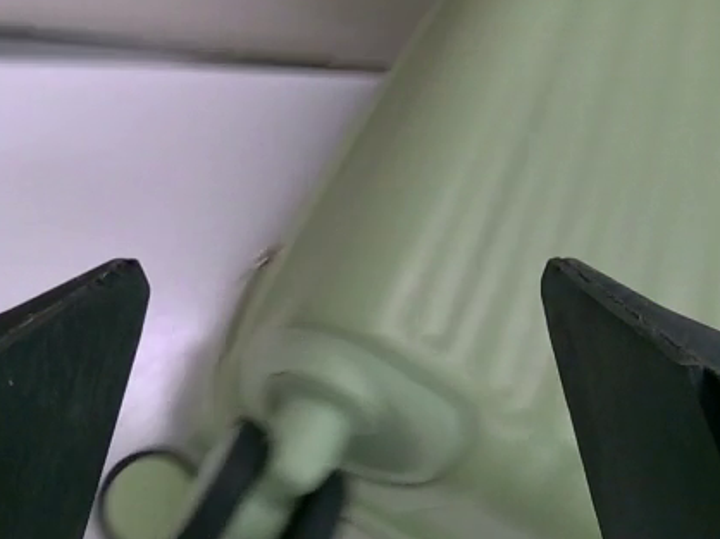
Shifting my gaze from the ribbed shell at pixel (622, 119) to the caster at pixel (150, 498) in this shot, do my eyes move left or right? left
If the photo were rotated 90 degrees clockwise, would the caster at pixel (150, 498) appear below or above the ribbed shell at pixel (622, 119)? above
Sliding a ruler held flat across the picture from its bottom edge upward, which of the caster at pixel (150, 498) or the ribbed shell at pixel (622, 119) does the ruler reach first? the caster
